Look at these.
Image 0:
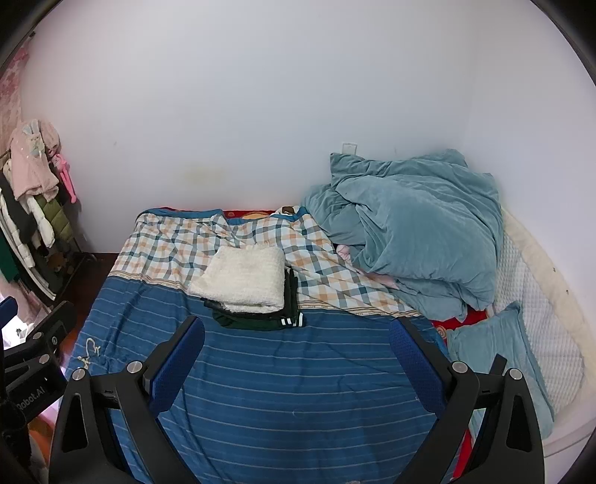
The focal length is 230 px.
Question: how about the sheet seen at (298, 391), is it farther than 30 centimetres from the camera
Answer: Yep.

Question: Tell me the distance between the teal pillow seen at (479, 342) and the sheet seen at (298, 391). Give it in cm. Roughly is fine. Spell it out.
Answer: Sixty-seven centimetres.

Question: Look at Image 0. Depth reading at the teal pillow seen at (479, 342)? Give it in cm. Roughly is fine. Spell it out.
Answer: Fifty-nine centimetres.

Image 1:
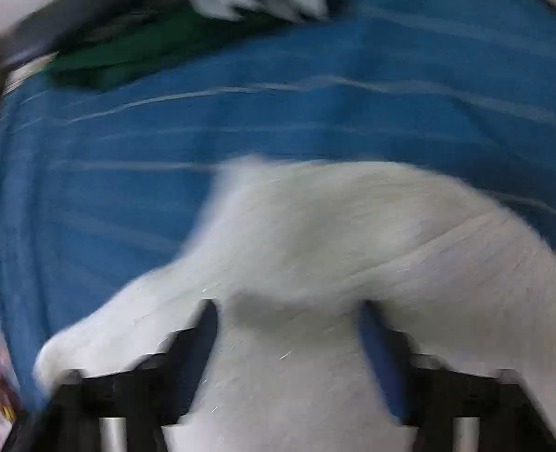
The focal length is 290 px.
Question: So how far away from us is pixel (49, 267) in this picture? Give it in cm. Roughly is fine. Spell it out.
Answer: Twenty-three centimetres.

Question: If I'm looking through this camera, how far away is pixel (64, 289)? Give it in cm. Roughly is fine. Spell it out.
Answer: Twenty-one centimetres.

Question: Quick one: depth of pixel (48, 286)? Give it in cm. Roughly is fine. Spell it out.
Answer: Twenty-three centimetres.

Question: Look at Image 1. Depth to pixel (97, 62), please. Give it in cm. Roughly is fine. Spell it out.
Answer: Eighteen centimetres.

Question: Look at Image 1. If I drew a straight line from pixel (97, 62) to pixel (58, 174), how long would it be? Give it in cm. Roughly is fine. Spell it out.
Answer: Twelve centimetres.

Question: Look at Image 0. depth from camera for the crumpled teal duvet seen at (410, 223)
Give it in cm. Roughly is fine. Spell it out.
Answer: Sixty-seven centimetres.

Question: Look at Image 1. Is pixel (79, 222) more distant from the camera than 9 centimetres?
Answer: Yep.

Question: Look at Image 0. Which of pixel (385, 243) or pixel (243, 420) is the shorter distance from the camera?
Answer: Pixel (243, 420).

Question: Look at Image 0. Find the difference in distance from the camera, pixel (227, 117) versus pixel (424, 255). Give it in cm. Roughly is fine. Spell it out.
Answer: Twenty-three centimetres.

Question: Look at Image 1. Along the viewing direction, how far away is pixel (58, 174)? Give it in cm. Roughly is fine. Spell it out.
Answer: Twenty-three centimetres.

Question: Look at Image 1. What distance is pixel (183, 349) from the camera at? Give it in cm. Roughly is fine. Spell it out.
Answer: Nine centimetres.

